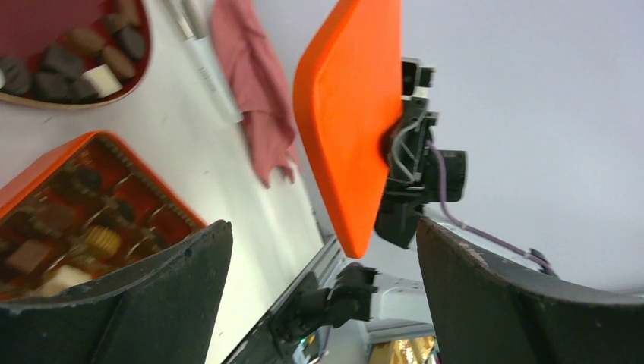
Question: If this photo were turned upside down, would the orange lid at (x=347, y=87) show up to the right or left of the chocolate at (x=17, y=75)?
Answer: Left.

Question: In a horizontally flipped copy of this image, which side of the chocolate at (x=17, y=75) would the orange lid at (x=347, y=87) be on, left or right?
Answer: Left.

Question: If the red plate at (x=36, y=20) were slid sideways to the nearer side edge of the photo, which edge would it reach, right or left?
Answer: Left.

